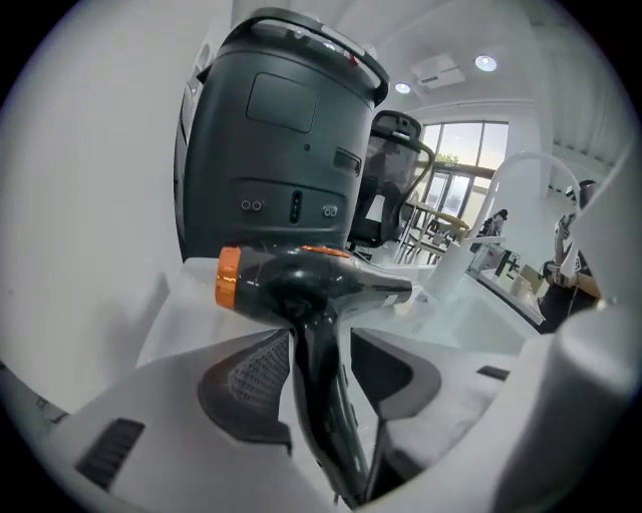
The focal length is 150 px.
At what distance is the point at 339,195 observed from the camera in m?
0.46

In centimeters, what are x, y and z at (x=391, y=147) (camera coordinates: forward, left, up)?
(68.7, -39.2, 60.3)

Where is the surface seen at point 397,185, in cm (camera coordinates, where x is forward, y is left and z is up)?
(82.8, -47.5, 43.8)

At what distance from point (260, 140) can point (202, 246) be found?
0.976ft

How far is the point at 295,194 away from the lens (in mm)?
377

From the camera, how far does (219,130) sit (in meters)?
0.23

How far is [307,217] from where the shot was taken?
42.9 cm

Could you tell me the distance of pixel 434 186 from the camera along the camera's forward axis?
4.38 m

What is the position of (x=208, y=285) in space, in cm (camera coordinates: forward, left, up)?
(15.5, 13.4, -3.4)

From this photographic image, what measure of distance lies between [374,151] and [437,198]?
542.1 cm

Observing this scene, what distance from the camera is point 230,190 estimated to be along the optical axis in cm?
30.2

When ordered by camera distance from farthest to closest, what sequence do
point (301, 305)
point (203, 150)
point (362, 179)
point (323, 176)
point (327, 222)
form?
point (362, 179), point (327, 222), point (323, 176), point (203, 150), point (301, 305)

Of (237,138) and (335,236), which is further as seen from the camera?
(335,236)

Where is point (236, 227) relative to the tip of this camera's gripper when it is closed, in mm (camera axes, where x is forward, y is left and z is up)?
(237, 219, 125)

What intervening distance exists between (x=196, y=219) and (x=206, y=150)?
16.3cm

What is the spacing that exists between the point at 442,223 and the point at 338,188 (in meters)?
2.00

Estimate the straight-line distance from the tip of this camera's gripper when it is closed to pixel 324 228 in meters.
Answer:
0.40

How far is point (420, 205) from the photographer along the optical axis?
7.055ft

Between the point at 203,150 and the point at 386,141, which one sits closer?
the point at 203,150

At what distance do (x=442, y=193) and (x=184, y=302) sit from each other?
6286mm

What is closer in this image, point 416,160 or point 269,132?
point 269,132

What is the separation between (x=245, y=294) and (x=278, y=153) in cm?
34.0

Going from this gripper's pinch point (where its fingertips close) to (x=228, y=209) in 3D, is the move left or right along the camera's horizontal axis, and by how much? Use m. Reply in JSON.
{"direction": "left", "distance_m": 0.228}

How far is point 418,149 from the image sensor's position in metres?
0.66

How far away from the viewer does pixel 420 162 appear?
0.71 meters

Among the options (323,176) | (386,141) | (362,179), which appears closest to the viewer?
(323,176)
